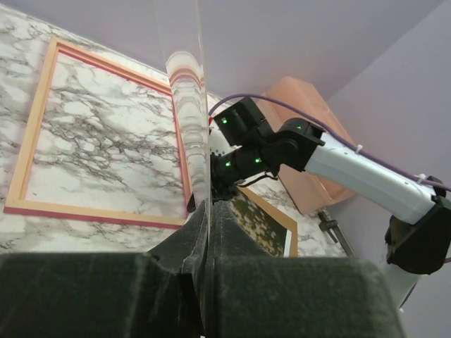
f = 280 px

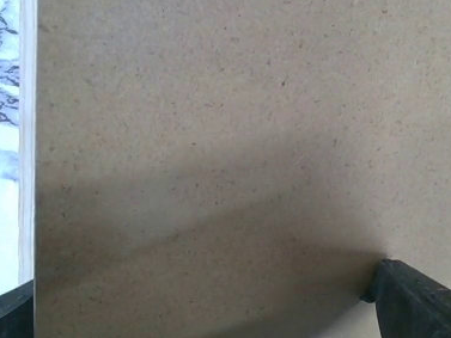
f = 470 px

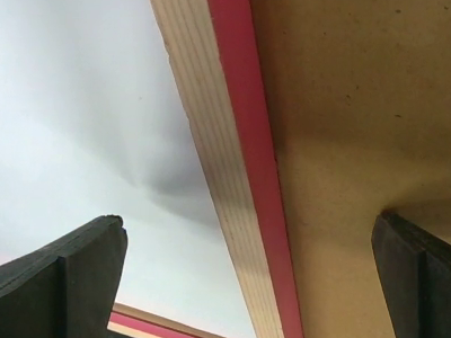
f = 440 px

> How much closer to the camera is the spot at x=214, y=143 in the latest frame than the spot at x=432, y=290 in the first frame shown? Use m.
0.629 meters
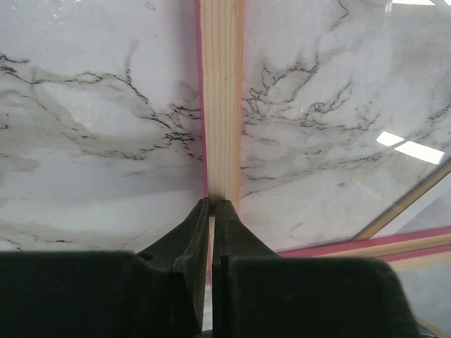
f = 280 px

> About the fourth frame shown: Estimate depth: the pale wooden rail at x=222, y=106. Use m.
0.127 meters
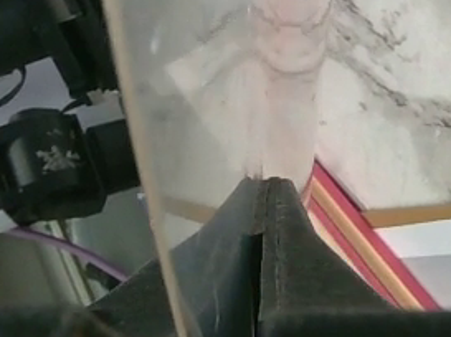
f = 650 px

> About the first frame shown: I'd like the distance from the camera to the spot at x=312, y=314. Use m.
0.029 meters
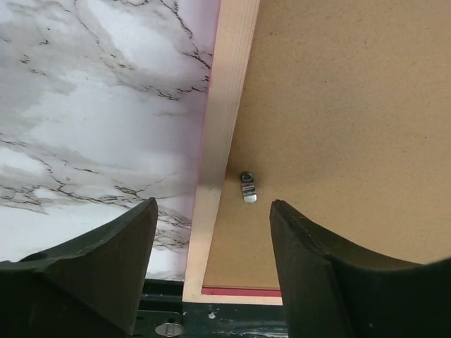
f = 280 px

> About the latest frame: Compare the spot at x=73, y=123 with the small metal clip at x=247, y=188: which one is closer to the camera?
the spot at x=73, y=123
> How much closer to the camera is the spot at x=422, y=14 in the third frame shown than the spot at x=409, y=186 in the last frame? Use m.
0.089 meters
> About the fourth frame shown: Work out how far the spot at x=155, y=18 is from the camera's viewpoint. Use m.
0.118 meters
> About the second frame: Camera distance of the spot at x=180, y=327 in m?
0.124 meters
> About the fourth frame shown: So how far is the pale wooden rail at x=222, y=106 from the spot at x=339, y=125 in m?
0.080 meters
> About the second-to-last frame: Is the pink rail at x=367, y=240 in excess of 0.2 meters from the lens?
yes
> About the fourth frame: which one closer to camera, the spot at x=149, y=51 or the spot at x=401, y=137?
the spot at x=149, y=51
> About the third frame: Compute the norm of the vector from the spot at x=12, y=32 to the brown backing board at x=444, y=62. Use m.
0.134 meters
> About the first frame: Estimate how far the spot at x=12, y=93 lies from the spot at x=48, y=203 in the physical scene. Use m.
0.237 meters
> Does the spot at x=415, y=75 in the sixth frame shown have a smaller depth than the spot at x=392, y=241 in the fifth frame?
yes
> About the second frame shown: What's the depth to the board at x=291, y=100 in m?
0.119 meters
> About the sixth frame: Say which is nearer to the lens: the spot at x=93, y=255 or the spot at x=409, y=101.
the spot at x=93, y=255
